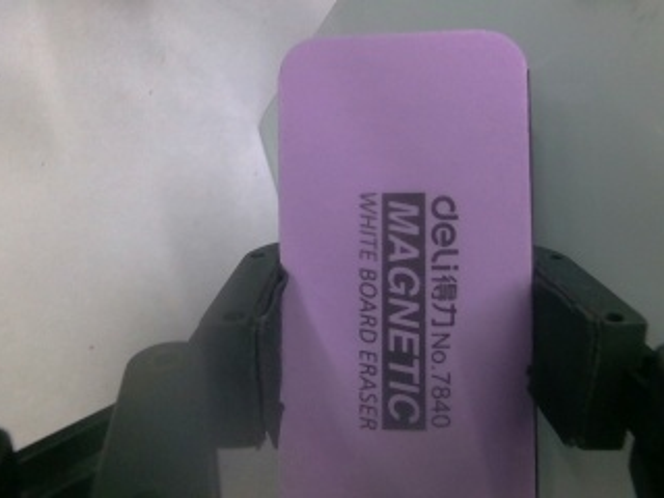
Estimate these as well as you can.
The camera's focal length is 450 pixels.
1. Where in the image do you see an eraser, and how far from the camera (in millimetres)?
x=403, y=208, 77 millimeters
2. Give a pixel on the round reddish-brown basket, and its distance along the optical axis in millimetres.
I can't tell, because I don't see any round reddish-brown basket.
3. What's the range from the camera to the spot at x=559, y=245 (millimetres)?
112 millimeters
